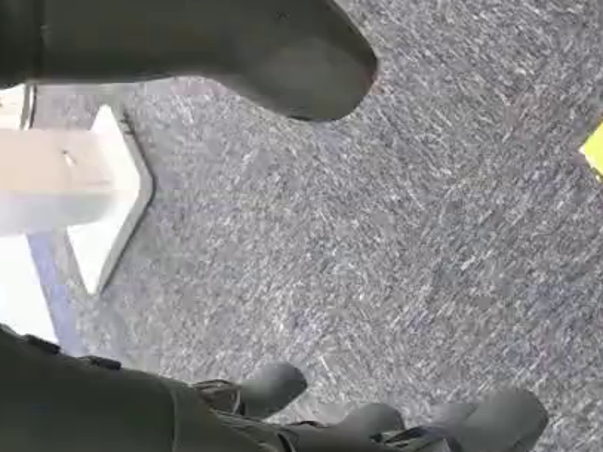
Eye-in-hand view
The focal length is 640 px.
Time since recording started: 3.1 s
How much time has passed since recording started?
3.1 seconds have passed since recording started.
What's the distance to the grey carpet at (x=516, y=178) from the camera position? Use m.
0.663
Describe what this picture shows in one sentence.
Dark gripper parts reach in from the left and bottom over a speckled grey carpet, with a pale object with a white flat base at the left and a bit of something yellow at the right edge.
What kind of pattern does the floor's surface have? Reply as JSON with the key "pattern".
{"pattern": "speckled"}
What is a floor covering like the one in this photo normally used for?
It is normally used to cover a floor, making it softer and quieter to walk on.
